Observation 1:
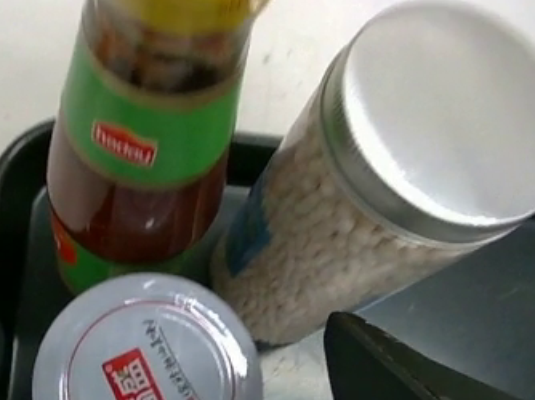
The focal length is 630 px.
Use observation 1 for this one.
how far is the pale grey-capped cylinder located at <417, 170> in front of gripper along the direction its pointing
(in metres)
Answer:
About 0.017m.
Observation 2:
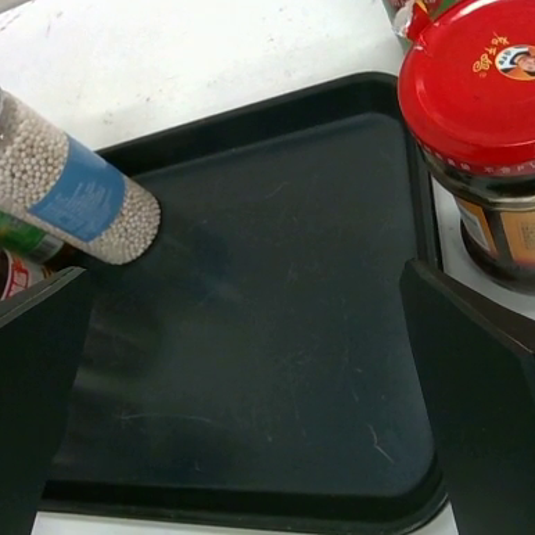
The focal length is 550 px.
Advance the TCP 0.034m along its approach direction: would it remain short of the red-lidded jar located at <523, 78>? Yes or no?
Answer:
Yes.
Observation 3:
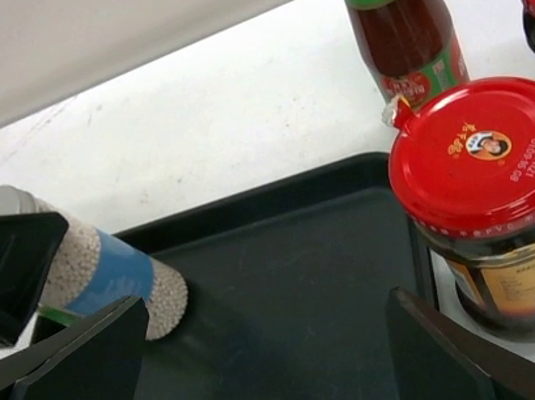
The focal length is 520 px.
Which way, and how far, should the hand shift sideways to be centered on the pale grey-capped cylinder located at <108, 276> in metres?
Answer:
Left by 0.107m.
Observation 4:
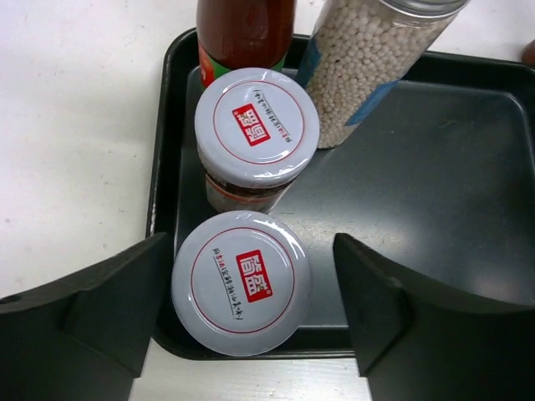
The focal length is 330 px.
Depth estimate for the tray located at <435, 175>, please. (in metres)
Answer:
About 0.273m.
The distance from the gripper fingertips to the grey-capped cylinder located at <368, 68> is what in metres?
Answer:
About 0.106m.
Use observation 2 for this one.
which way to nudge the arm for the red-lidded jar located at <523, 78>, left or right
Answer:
Right.
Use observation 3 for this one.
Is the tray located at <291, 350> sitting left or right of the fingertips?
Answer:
Right.
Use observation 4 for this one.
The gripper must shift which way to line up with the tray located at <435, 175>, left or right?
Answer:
Right.
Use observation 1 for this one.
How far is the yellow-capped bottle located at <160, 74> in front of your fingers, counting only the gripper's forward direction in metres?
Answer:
About 0.015m.
